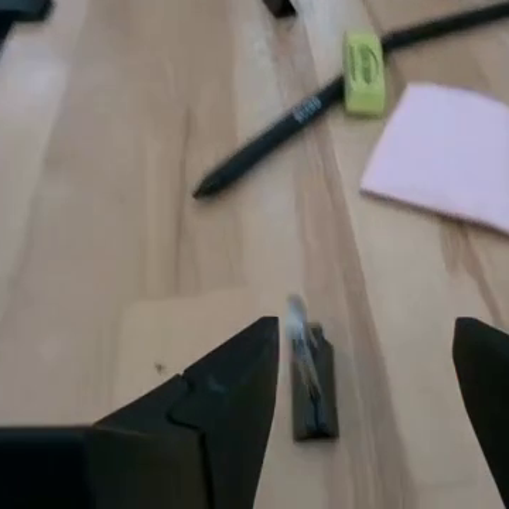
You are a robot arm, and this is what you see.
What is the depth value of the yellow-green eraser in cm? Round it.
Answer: 23
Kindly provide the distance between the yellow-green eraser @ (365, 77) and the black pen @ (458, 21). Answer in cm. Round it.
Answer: 9
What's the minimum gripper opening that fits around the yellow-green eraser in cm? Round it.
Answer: 2
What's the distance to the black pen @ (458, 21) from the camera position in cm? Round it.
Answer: 28
